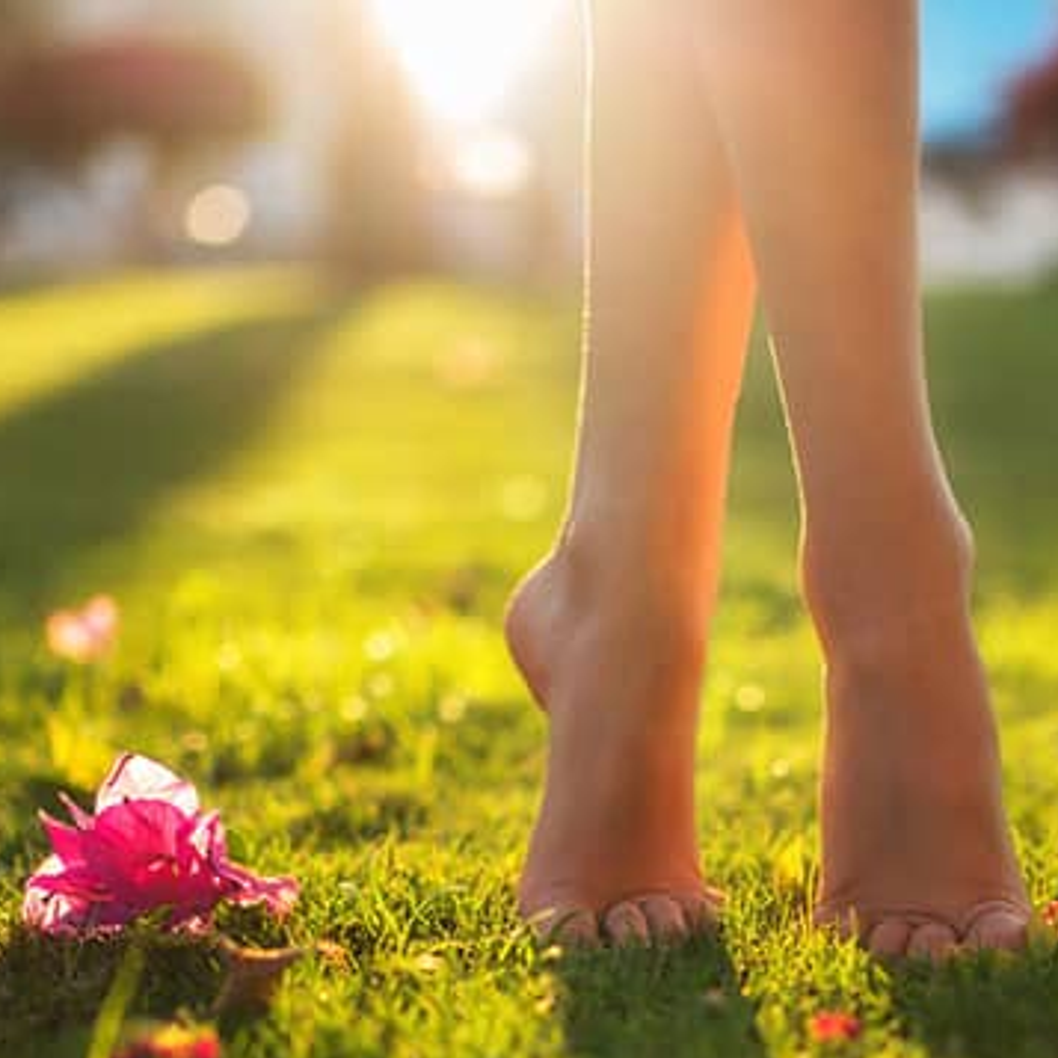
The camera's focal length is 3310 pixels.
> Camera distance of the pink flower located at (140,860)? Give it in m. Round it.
Approximately 1.4 m.
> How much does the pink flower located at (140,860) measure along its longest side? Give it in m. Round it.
Around 0.1 m, longest side.
